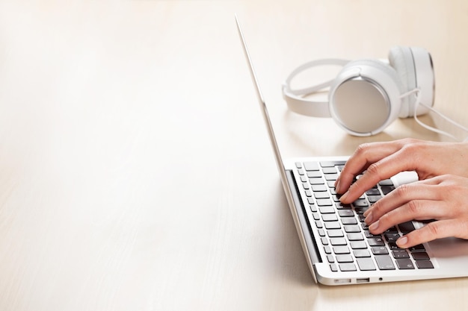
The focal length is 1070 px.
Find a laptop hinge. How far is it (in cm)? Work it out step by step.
Pixel: (303, 220)
Endpoints: (287, 170), (316, 262)
Size in the image = √((316 − 287)² + (262 − 170)²) = 96 px
Real size ≈ 9.7 cm
Depth = focal length × real size / size in the image = 1070 × 9.7 / 96 = 108.1 cm
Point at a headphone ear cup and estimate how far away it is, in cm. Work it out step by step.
Pixel: (365, 97)
Endpoints: (348, 132), (382, 62)
Size in the image = √((382 − 348)² + (132 − 62)²) = 78 px
Real size ≈ 9.0 cm
Depth = focal length × real size / size in the image = 1070 × 9.0 / 78 = 123.5 cm
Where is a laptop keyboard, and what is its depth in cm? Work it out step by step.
Pixel: (352, 225)
Endpoints: (295, 164), (421, 268)
Size in the image = √((421 − 295)² + (268 − 164)²) = 163 px
Real size ≈ 16.2 cm
Depth = focal length × real size / size in the image = 1070 × 16.2 / 163 = 106.3 cm
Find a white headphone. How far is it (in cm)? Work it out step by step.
Pixel: (369, 91)
Endpoints: (287, 103), (433, 80)
Size in the image = √((433 − 287)² + (103 − 80)²) = 148 px
Real size ≈ 17.3 cm
Depth = focal length × real size / size in the image = 1070 × 17.3 / 148 = 125.1 cm
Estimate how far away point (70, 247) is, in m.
1.050
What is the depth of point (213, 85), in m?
1.383
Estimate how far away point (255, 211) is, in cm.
111.1
